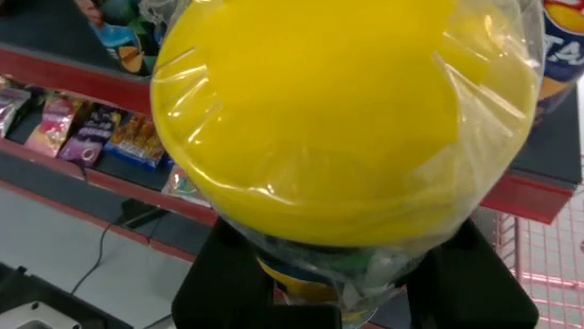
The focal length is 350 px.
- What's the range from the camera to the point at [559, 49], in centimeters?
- Its depth is about 20.2 cm.
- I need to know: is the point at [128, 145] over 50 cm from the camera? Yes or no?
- yes
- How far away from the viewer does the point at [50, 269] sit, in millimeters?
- Roughly 1284 mm.
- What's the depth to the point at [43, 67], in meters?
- 0.455 m, roughly.
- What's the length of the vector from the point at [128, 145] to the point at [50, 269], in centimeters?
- 77.0 cm or so.
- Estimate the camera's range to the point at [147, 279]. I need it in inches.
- 47.7 in or so.
